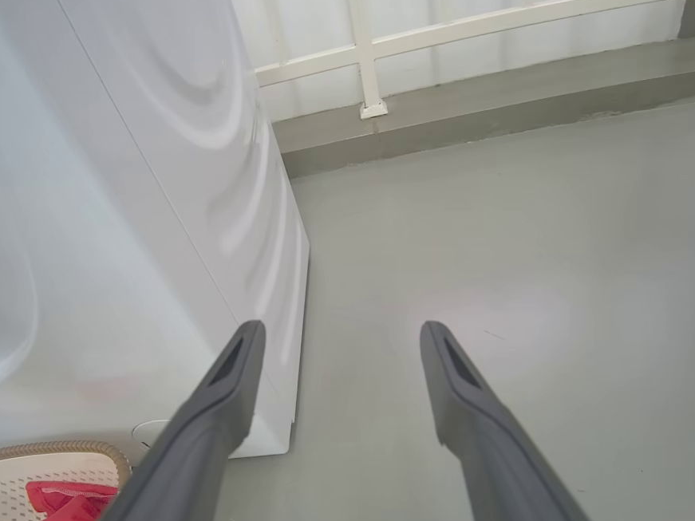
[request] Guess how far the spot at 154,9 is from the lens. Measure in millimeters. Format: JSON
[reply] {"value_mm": 297}
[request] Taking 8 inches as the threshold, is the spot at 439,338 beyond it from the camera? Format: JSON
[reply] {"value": false}
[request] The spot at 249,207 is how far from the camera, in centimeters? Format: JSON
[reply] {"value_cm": 44.3}
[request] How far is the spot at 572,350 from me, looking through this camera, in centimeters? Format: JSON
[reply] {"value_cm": 50.4}
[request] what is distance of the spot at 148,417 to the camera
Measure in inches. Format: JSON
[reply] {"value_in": 15.1}
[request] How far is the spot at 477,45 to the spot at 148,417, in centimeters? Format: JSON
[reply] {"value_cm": 111.3}
